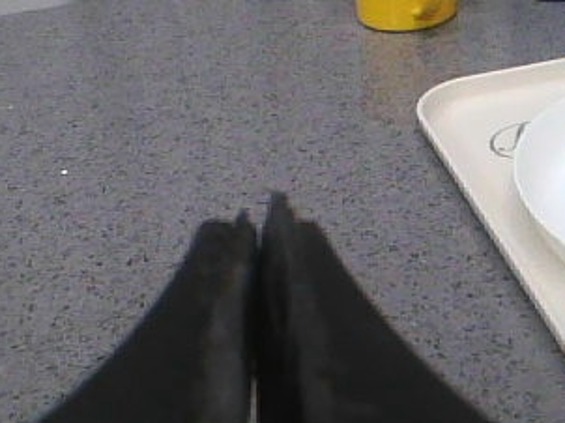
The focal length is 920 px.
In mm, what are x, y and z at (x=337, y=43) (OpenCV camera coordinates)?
(36, -109, 591)

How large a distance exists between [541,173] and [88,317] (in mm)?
205

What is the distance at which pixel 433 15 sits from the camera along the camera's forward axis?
23.04 inches

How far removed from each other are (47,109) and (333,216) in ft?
0.75

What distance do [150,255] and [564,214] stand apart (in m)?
0.18

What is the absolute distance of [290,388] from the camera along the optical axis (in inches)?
3.54

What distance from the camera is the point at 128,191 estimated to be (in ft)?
1.51

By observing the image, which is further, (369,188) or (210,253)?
(369,188)

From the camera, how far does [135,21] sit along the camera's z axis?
2.218 ft

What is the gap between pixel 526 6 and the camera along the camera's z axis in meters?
0.60

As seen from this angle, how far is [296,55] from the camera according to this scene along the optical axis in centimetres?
58.2

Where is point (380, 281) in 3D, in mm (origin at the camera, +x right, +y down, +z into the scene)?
(39, 27, 376)

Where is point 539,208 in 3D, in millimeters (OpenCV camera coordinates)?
(108, -2, 391)

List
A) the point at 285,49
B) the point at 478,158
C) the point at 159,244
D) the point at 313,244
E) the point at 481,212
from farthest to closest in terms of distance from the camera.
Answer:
the point at 285,49
the point at 478,158
the point at 159,244
the point at 481,212
the point at 313,244

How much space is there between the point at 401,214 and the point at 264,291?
0.31 m

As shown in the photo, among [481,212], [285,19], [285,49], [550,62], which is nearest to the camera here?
[481,212]

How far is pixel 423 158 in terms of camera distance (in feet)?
1.49

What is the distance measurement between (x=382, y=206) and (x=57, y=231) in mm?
154

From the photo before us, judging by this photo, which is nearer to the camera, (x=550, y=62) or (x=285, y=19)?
(x=550, y=62)

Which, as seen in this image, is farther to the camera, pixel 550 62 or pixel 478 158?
pixel 550 62

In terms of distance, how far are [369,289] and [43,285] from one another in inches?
5.53

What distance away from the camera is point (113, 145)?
507 millimetres

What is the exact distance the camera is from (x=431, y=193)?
0.42 metres
